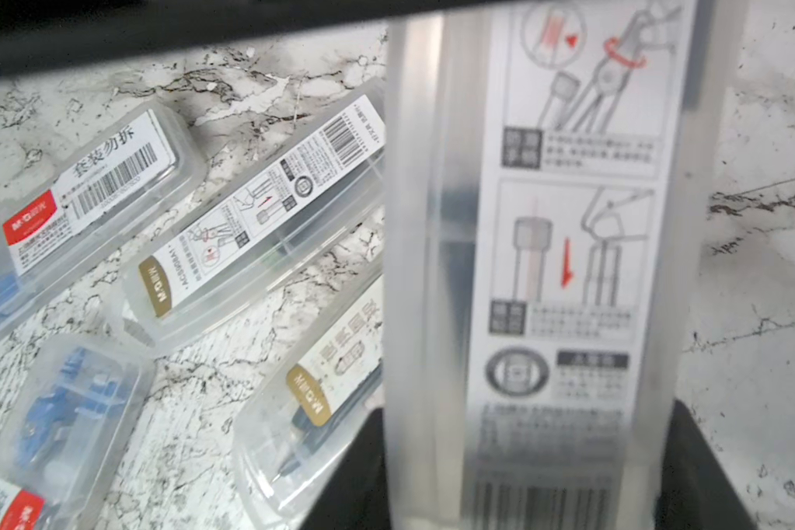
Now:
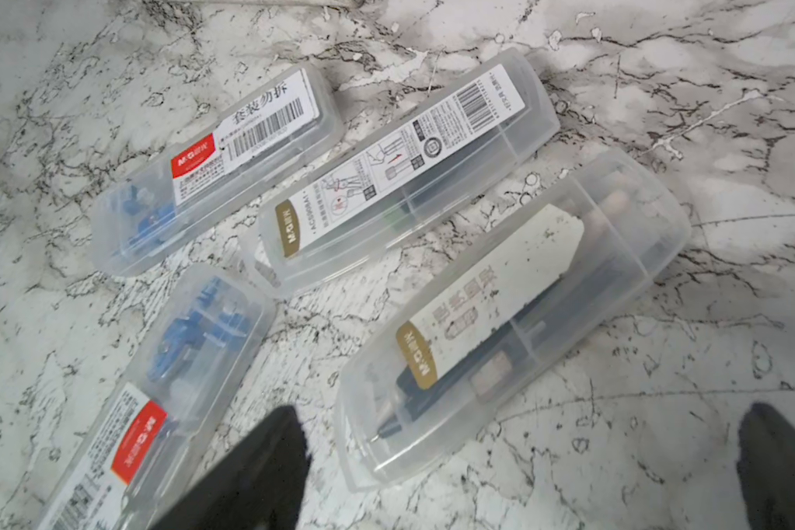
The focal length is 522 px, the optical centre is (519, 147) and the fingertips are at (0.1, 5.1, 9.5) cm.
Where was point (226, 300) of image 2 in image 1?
[95, 369]
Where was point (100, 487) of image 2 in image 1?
out of view
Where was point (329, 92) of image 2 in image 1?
[184, 129]
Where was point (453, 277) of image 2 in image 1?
[337, 315]
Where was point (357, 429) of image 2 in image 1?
[258, 471]
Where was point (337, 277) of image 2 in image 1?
[218, 325]
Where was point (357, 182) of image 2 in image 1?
[228, 229]
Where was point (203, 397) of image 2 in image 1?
[85, 473]
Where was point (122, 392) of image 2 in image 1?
out of view
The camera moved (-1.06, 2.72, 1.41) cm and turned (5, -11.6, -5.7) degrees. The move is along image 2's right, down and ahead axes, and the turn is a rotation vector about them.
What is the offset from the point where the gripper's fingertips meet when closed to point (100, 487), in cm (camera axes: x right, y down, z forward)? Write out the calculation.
In image 1: out of view, so can't triangulate
Depth ~ 19.0 cm
Right of the camera ~ -15.3 cm
Down from the camera ~ 11.6 cm
Offset = (right, down, depth) - fingertips = (-15.3, 11.6, 19.0) - (0.1, 5.1, 9.5) = (-15.4, 6.5, 9.5) cm
Would the fingertips close on that exact spot? no
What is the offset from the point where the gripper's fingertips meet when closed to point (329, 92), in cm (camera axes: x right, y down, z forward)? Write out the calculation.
In image 1: (184, 129)
Lens distortion: small
Corrected for the turn = (184, 129) rotated by (-5, 11.6, 5.7) degrees = (319, 149)
Disparity in y = 149 - 92 = 57 px
Pixels from centre = 149 - 147 = 2 px
Depth = (focal length * move down - pixels from centre * move ahead) / disparity = (522 * 2.72 - 2 * 1.41) / 57 = (1419.84 - 2.82) / 57 = 1417.02 / 57 = 24.9 cm
Right of the camera ~ -9.1 cm
Down from the camera ~ -2.4 cm
Offset = (right, down, depth) - fingertips = (-9.1, -2.4, 24.9) - (0.1, 5.1, 9.5) = (-9.2, -7.5, 15.4) cm
Would the fingertips close on that exact spot? no
